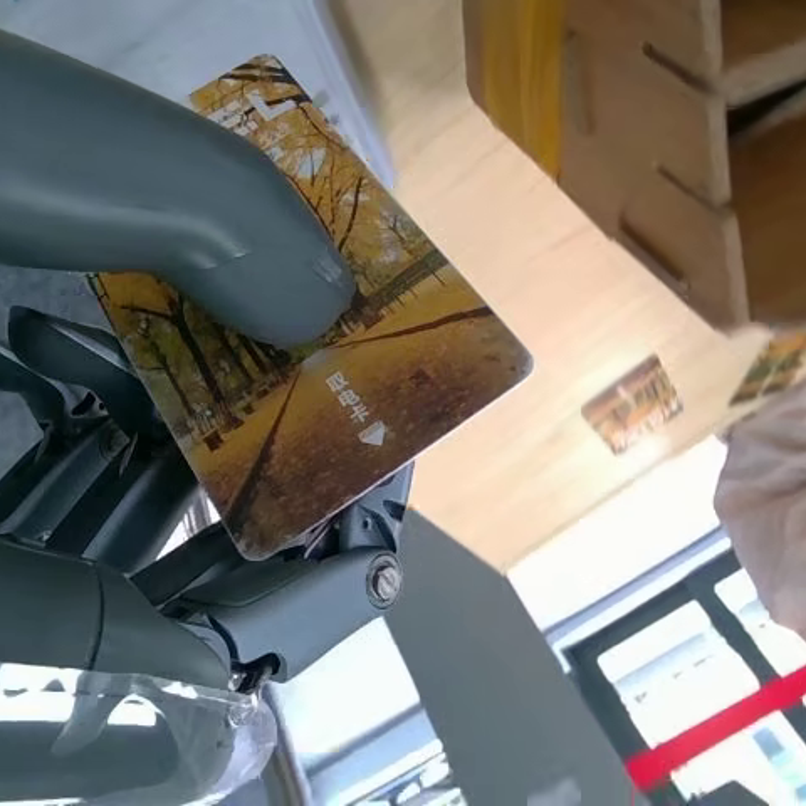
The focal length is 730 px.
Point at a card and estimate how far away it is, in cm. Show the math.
Pixel: (630, 410)
Edge pixels: (599, 432), (668, 382)
Apparent size = √((668 - 599)² + (432 - 382)²) = 85 px
Real size ≈ 5.0 cm
Depth = focal length · real size / apparent size = 730 · 5.0 / 85 = 42.9 cm
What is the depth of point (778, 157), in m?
0.186
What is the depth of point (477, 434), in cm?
39.6
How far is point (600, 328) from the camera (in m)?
0.367
